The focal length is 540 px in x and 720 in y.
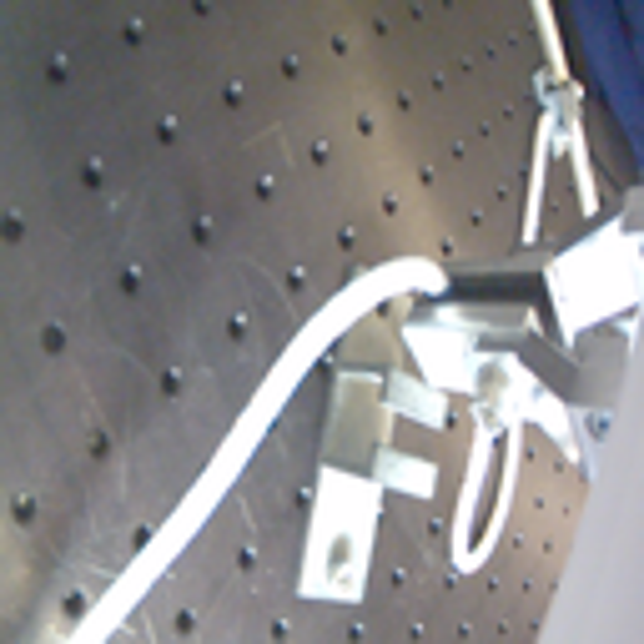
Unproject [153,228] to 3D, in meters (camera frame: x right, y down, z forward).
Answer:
(-0.045, -0.020, 0.142)

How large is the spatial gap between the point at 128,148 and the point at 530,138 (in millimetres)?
207

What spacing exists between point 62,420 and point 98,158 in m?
0.052

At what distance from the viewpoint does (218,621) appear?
15.0cm

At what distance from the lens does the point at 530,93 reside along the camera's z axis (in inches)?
10.33

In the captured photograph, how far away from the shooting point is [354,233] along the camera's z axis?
0.602ft

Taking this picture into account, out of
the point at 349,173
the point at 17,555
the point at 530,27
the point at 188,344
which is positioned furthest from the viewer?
the point at 530,27

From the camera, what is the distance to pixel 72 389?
5.02 inches

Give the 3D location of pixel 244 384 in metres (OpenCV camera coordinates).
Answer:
(-0.022, 0.013, 0.158)

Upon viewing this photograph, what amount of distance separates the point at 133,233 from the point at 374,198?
0.089 meters

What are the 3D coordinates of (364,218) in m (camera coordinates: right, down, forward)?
(0.016, -0.029, 0.188)

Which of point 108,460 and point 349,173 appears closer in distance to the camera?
point 108,460

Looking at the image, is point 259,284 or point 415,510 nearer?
point 259,284

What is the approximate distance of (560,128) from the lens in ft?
0.899

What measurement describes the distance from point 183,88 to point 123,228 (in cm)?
3.7

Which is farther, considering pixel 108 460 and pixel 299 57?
pixel 299 57

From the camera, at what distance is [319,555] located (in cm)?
17.0

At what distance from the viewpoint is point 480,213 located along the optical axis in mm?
230

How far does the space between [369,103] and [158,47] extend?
8.1 cm

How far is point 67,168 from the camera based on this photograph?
12.7cm

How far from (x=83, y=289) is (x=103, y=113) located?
1.43 inches

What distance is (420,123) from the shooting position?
0.207 metres

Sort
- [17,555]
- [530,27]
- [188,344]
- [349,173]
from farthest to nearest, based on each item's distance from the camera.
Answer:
[530,27]
[349,173]
[188,344]
[17,555]
